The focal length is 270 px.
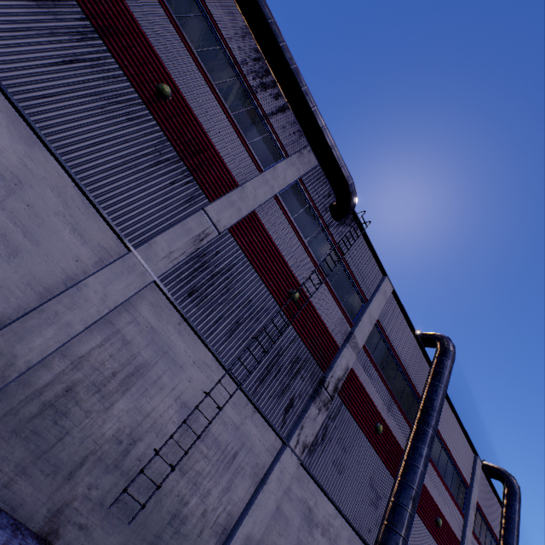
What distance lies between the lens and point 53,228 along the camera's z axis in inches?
249

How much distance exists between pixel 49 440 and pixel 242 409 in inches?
190

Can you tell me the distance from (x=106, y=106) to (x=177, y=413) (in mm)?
8584

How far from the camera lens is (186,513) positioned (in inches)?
285

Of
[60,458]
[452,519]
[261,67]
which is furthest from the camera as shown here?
[452,519]

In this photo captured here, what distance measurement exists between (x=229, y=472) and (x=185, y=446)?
176 centimetres

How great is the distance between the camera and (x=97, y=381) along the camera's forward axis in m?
6.43

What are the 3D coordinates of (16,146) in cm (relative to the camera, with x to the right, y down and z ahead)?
(-575, -284, 612)

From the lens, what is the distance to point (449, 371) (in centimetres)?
1446

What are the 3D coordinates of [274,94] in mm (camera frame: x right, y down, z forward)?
(92, -7698, 11758)

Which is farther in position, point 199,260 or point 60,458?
point 199,260

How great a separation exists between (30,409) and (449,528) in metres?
22.0

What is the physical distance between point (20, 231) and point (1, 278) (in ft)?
3.51

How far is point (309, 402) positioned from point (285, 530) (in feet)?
13.1

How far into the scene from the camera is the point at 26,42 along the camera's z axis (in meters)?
6.51

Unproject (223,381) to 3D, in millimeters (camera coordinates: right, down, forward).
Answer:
(-1512, 3352, 8414)

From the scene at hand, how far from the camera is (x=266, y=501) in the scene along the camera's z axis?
851 centimetres

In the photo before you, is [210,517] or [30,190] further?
[210,517]

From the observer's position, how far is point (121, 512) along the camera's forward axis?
636 cm

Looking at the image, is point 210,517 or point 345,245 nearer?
point 210,517

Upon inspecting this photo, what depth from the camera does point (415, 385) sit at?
15.8 metres

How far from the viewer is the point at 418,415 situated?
513 inches

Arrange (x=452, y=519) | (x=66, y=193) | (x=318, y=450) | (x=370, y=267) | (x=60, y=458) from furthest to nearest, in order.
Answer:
(x=452, y=519), (x=370, y=267), (x=318, y=450), (x=66, y=193), (x=60, y=458)
